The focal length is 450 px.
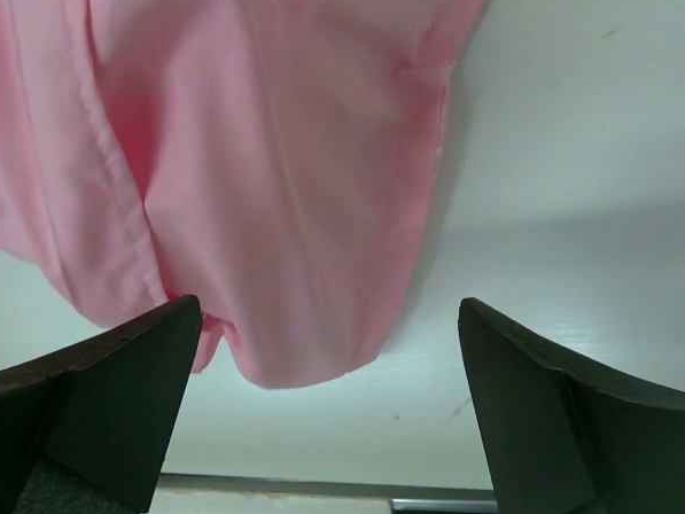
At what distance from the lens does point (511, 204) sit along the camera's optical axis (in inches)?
12.12

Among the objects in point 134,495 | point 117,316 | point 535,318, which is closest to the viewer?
point 134,495

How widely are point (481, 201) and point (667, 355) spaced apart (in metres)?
0.161

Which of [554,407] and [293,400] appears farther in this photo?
[293,400]

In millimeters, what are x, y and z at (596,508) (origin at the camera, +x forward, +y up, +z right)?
(72, -40, 40)

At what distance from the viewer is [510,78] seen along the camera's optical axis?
0.294 metres

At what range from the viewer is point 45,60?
0.471 ft

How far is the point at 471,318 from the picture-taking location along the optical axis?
13.4cm

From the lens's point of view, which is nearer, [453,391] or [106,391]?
[106,391]

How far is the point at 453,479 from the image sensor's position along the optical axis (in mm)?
355

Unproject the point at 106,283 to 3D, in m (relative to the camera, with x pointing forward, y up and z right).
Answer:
(0.187, -0.011, -0.098)

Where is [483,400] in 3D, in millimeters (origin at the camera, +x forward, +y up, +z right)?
(125, -40, 39)

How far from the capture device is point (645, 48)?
10.68 inches

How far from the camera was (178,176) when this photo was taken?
173 millimetres

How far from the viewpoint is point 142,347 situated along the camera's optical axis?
0.108 metres

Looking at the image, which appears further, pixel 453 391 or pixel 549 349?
pixel 453 391

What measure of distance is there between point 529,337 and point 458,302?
0.229 meters

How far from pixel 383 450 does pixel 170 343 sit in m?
0.287

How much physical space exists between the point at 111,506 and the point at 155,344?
3.6 centimetres

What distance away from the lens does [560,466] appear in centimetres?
8.0

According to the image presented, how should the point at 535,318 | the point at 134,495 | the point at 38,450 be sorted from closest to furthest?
the point at 38,450
the point at 134,495
the point at 535,318

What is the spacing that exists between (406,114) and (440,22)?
2.27 inches

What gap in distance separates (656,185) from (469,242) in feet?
0.399
